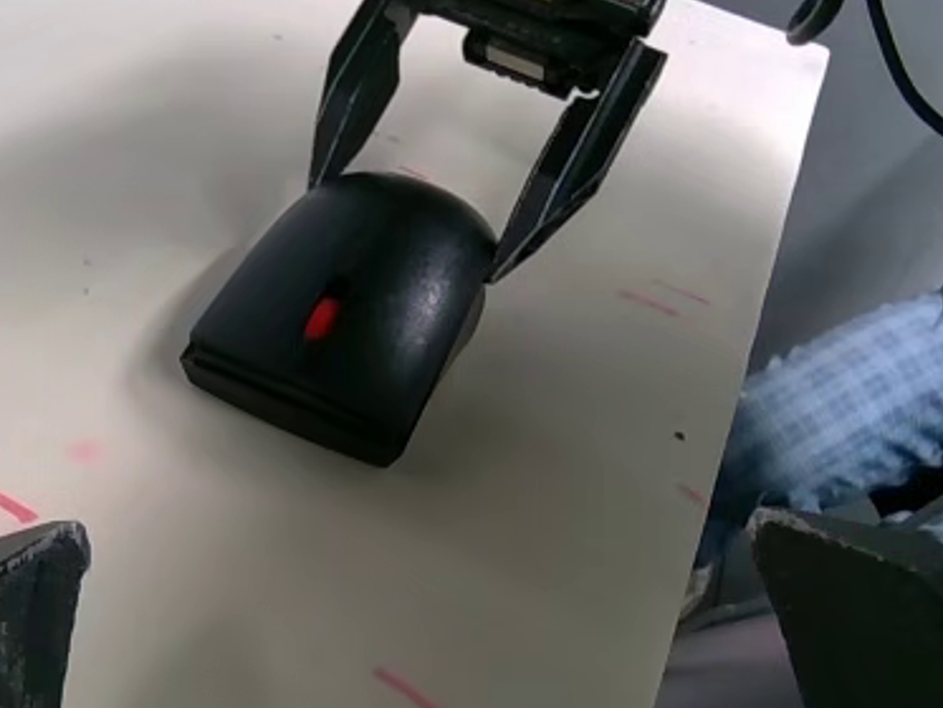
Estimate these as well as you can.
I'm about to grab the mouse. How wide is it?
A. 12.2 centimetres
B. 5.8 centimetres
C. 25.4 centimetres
B.
